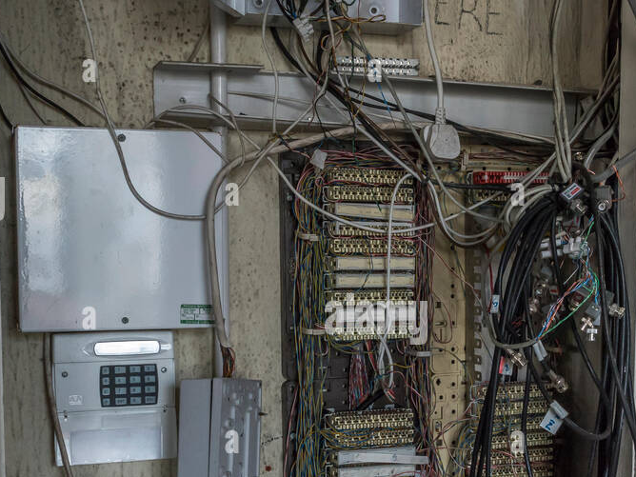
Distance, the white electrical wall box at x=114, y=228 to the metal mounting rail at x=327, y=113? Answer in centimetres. Roughly 32.7 centimetres in a straight line.
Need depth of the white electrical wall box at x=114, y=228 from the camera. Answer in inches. I'd estimate 43.7 inches.
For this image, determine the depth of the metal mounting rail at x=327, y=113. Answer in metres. Around 1.184 metres.
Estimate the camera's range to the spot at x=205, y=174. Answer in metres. It's roughly 1.141 metres from the lens.
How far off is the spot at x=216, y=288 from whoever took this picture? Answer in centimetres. It's roughly 114.0 centimetres from the lens.
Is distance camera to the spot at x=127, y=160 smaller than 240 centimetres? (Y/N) Y
